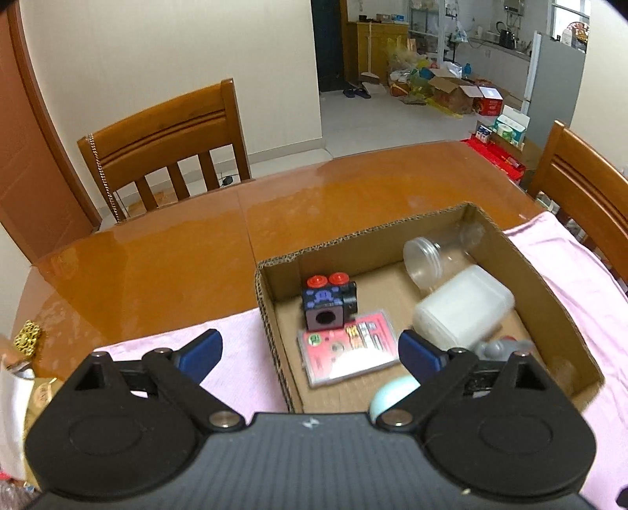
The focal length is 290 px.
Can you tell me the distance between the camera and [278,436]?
2.12 inches

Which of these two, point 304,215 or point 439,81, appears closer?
point 304,215

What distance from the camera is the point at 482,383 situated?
8.1 cm

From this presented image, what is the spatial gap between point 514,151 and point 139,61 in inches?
87.70

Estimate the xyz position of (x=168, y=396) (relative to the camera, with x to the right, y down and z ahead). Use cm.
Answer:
(-3.9, 3.7, 6.9)

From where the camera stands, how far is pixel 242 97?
5.287 feet

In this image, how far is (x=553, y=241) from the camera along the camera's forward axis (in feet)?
1.082

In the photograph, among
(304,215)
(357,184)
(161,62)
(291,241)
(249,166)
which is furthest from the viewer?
(161,62)

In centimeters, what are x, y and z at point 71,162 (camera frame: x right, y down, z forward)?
(-163.0, -69.1, 140.0)

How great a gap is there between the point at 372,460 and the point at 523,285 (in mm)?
280

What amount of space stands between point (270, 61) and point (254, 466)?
1.953 metres

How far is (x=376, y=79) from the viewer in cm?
297.8

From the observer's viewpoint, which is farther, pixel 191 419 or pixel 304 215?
pixel 304 215

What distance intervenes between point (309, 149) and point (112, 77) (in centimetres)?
147.9

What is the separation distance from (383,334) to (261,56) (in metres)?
1.828

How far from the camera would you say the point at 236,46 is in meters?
1.348

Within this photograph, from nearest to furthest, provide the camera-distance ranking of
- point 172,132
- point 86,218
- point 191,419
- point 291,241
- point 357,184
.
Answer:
point 191,419 → point 291,241 → point 357,184 → point 172,132 → point 86,218

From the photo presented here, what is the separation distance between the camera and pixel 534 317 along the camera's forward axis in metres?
0.228

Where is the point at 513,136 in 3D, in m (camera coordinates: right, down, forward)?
(1.216, -0.760, 1.310)

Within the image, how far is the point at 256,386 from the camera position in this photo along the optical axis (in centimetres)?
25.3

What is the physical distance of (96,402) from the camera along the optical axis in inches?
2.12

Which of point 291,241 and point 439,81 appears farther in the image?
point 439,81

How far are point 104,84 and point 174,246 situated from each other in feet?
5.501
